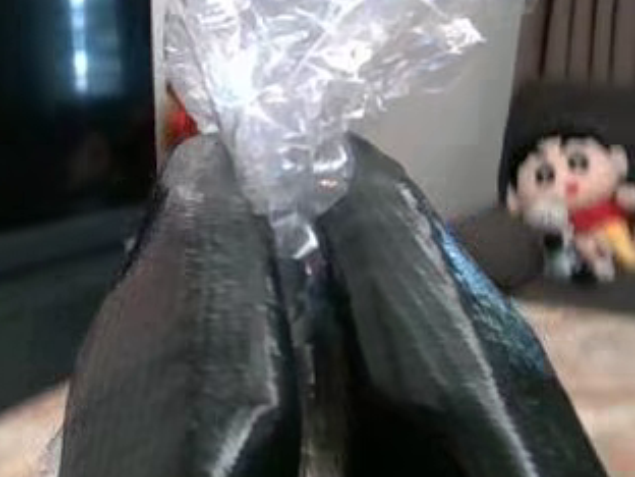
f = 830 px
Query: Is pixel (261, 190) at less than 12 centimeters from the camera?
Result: yes
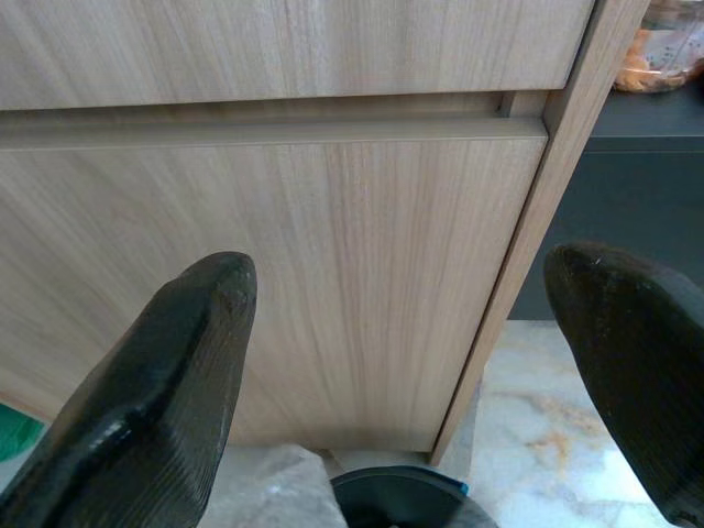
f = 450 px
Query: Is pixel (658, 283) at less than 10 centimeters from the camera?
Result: yes
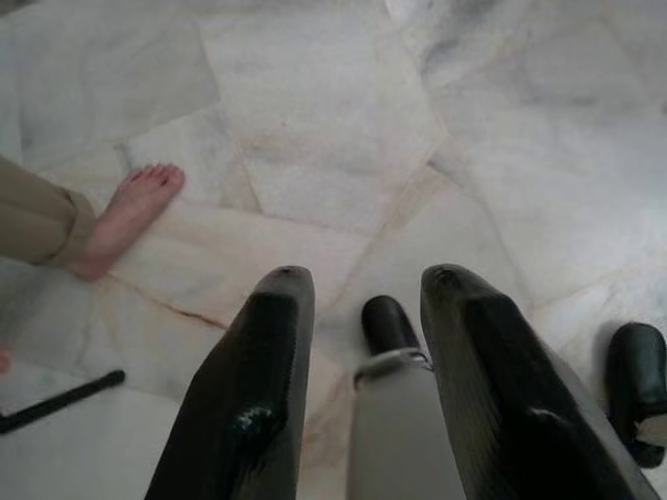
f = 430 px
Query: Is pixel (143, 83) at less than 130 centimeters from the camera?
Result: yes
